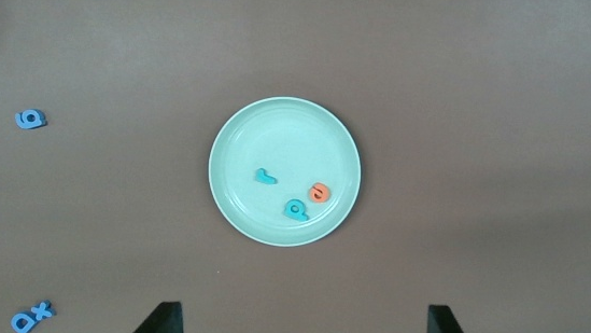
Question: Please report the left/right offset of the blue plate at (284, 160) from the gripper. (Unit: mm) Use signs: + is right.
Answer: -55

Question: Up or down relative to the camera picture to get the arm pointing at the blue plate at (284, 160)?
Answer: up

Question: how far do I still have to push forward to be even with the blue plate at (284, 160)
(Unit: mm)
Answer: 404

